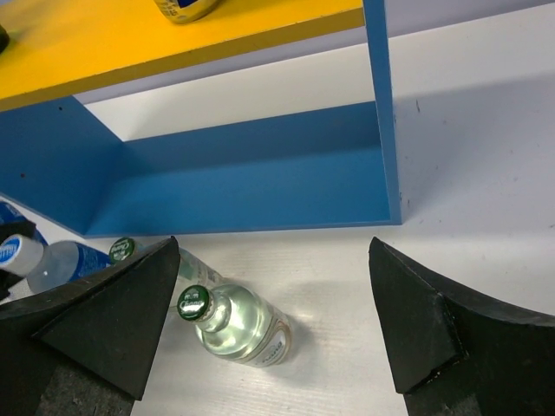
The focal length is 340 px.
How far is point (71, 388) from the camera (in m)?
0.077
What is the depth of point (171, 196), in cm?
54.3
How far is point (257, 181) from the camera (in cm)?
50.3
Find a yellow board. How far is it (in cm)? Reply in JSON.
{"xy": [72, 47], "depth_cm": 29.1}
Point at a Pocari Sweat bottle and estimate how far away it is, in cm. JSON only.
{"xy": [58, 263], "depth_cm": 30.2}
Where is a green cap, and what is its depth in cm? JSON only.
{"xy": [193, 302], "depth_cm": 25.2}
